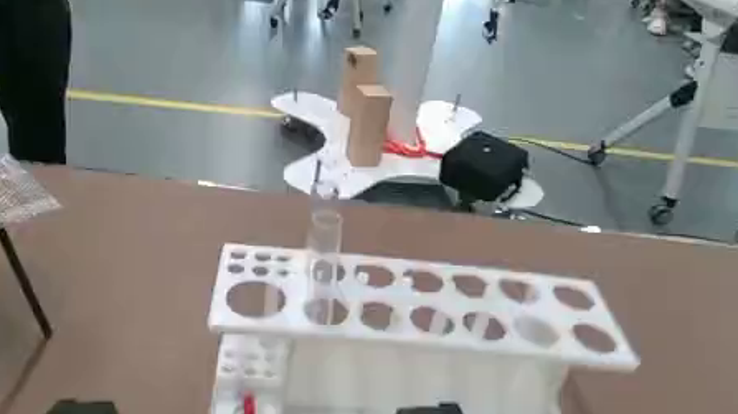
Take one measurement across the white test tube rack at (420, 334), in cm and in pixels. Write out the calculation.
Actual size ≈ 21.2 cm
Edges: (220, 347), (566, 374)
Apparent size = sqrt((566 - 220)^2 + (374 - 347)^2) = 347 px
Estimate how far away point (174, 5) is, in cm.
397.8
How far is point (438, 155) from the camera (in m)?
2.214
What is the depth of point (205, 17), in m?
3.839
